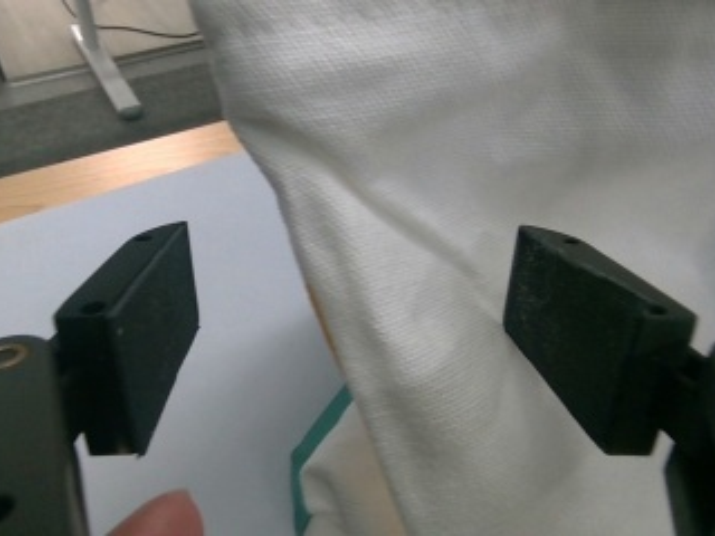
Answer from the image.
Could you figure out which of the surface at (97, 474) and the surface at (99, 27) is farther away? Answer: surface at (99, 27)
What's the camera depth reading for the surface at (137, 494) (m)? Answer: 0.205
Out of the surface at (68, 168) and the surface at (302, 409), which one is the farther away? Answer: surface at (68, 168)
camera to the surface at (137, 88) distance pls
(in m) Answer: 1.438
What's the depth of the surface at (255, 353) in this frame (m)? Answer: 0.259
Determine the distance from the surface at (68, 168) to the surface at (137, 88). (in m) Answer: 1.285
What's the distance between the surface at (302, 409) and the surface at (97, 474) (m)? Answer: 0.098
